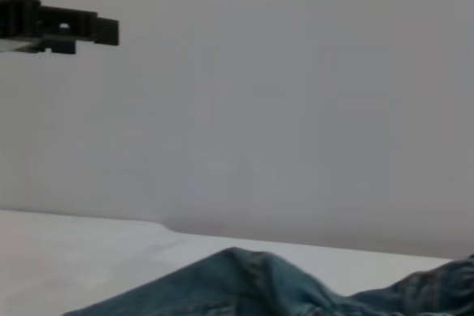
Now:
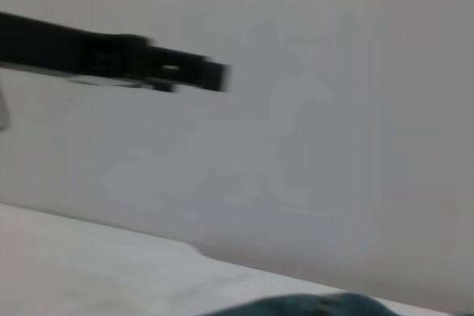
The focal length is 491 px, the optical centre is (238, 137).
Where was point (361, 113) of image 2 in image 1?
[300, 83]
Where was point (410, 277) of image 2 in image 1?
[356, 226]
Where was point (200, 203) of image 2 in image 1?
[162, 183]
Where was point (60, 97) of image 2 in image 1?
[14, 95]
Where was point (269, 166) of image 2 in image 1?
[223, 142]
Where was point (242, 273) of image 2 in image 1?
[207, 241]
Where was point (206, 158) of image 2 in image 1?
[164, 140]
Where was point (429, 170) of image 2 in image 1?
[363, 129]
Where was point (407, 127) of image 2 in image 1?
[341, 92]
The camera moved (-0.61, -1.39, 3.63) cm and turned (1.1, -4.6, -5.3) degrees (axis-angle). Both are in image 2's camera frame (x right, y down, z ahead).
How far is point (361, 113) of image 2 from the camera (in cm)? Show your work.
Match in image 1: (300, 83)
Lens distortion: small
With the camera's turn undone = (300, 83) rotated by (-1.1, 4.6, 5.3) degrees = (345, 100)
Parallax in x = 345 − 361 = -16 px
Pixels from centre = 345 − 238 = 107 px
Depth = (focal length × move right − pixels from centre × move ahead) / parallax = (491 × (-0.61) − 107 × 3.63) / (-16) = (-299.51 − 388.41) / (-16) = -687.92 / (-16) = 43.0 cm
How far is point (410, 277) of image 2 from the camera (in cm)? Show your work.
Match in image 1: (356, 226)
Lens distortion: small
With the camera's turn undone = (356, 226) rotated by (-1.1, 4.6, 5.3) degrees = (390, 251)
Parallax in y = 251 − 277 = -26 px
Pixels from centre = 251 − 137 = 114 px
Depth = (focal length × move down − pixels from centre × move ahead) / parallax = (491 × (-1.39) − 114 × 3.63) / (-26) = (-682.49 − 413.82) / (-26) = -1096.31 / (-26) = 42.2 cm
